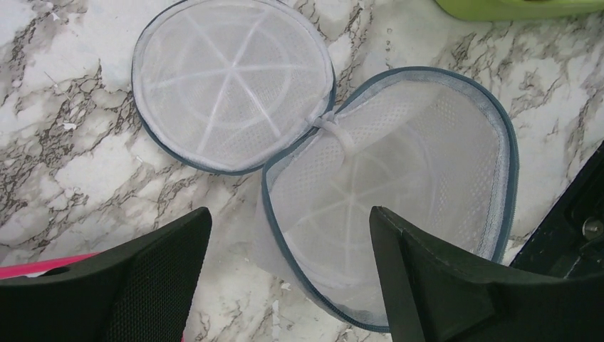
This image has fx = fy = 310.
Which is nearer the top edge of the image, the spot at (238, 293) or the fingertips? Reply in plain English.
The fingertips are nearer the top of the image than the spot at (238, 293).

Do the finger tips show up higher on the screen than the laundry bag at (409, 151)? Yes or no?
No.

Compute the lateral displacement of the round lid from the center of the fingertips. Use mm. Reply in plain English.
Close to 54 mm left.

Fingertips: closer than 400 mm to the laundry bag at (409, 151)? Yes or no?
Yes.

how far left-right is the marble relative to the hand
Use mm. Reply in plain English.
Roughly 160 mm left.

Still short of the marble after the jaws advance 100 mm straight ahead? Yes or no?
No.

